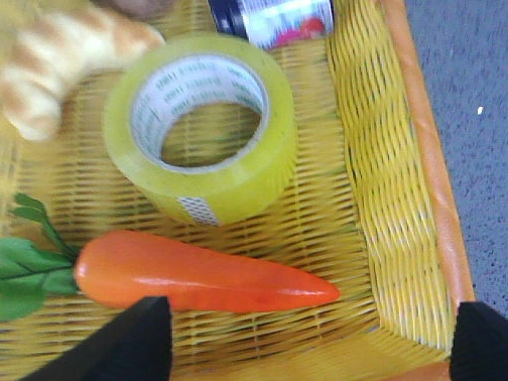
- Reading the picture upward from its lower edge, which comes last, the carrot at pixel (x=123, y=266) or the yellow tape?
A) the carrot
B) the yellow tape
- B
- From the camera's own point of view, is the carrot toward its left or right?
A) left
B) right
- A
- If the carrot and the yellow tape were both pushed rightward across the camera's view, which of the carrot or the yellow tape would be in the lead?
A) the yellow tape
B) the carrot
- A
